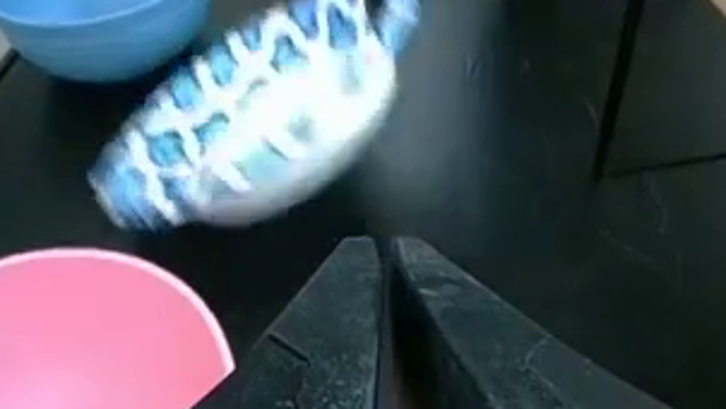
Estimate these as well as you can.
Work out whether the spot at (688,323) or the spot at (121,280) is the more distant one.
The spot at (688,323)
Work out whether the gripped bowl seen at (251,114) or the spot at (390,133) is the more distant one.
The spot at (390,133)
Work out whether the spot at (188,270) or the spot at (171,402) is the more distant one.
The spot at (188,270)
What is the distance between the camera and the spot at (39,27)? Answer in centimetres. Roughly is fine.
43 centimeters
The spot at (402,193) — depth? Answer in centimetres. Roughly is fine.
42 centimeters
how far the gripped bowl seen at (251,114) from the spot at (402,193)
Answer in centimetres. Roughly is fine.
10 centimeters
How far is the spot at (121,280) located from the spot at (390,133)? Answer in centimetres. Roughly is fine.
20 centimeters
